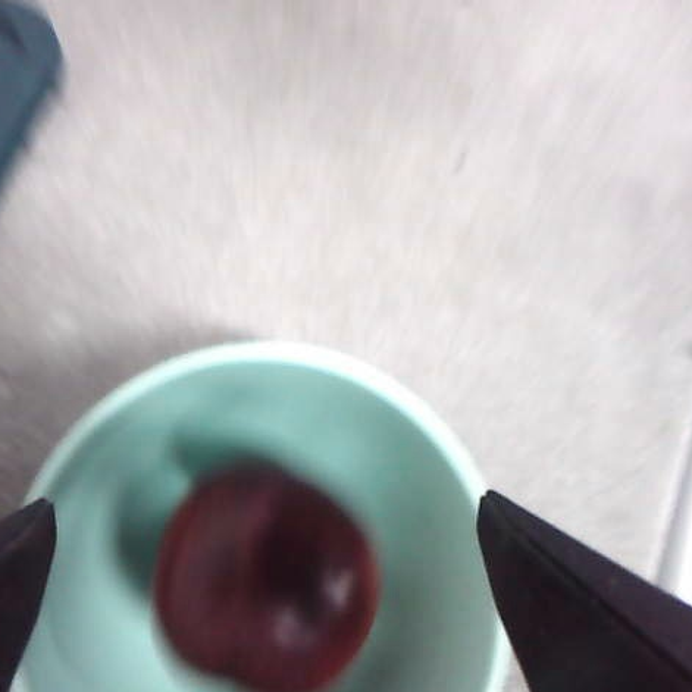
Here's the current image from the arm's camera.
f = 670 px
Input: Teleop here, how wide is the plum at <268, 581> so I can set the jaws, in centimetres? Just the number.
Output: 5.7
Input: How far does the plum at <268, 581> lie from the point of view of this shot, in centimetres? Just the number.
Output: 15.7
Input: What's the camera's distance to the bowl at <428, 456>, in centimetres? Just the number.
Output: 17.3
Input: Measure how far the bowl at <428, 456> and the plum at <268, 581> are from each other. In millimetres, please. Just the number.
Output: 52
